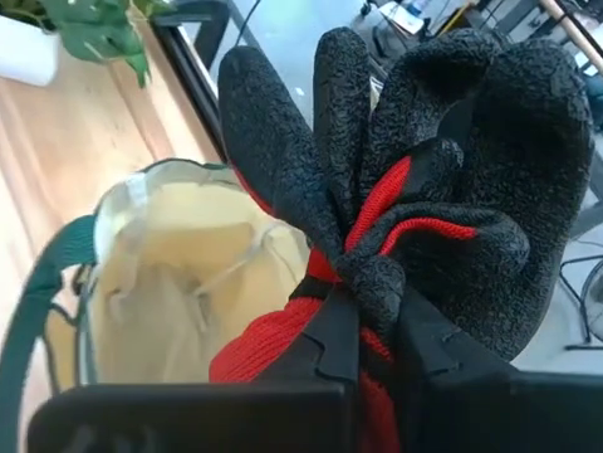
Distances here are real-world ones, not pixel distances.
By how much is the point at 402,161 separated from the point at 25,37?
0.34 meters

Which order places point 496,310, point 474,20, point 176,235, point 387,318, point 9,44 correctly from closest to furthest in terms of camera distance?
point 387,318, point 496,310, point 176,235, point 9,44, point 474,20

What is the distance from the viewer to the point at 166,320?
1.024ft

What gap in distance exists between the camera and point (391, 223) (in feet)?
0.32

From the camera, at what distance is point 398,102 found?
4.25 inches

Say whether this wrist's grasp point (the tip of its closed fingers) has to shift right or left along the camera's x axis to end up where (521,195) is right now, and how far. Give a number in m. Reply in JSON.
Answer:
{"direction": "right", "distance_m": 0.039}

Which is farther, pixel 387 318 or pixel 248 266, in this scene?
pixel 248 266

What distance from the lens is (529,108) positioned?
0.09m

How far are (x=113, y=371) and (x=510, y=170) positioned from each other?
28.5 cm

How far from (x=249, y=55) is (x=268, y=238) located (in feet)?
0.49

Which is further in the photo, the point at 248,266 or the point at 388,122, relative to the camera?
the point at 248,266

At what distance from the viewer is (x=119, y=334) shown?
29.9 centimetres

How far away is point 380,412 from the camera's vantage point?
8.1cm

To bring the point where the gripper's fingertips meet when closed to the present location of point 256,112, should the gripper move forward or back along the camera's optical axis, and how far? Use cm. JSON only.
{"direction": "forward", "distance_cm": 2.2}

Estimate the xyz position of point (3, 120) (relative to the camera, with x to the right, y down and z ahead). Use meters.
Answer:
(-0.238, -0.085, 0.337)

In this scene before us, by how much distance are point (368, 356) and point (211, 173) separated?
6.84 inches

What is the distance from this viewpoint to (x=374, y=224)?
10.0cm

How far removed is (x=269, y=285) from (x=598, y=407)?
0.26 metres

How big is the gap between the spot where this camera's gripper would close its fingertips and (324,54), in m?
0.07

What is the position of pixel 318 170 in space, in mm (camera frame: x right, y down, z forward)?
(5, -16, 117)

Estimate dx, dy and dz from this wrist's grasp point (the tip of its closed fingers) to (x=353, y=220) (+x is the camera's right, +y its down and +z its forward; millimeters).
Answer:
(-3, -21, 0)

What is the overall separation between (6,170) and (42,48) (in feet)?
0.33

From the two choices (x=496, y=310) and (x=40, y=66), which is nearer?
(x=496, y=310)

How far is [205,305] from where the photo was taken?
33.1cm

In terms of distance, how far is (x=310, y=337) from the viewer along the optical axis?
7.2 centimetres

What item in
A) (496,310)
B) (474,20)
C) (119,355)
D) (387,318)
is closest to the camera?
(387,318)

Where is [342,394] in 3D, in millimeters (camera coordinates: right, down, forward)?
(4, 14, 35)
